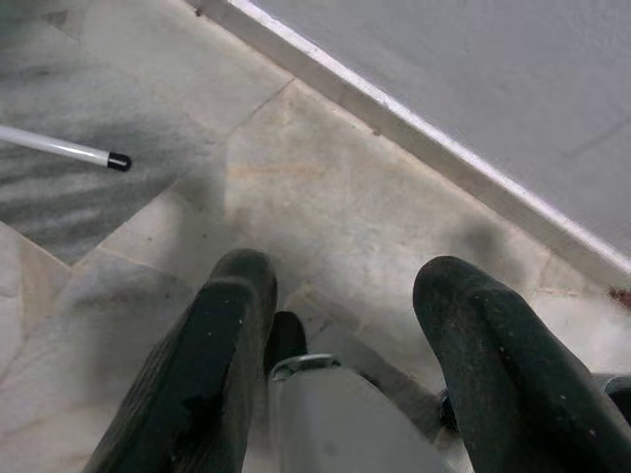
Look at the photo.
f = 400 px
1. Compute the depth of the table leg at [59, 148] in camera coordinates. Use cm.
~57.5 centimeters.
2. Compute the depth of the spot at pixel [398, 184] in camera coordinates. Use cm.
~66.5 centimeters.
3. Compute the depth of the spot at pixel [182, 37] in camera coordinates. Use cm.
~67.5 centimeters.
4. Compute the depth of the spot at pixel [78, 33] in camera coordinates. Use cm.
~66.7 centimeters.
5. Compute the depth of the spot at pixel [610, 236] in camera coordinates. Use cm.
~60.4 centimeters.
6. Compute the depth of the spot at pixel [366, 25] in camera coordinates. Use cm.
~52.7 centimeters.
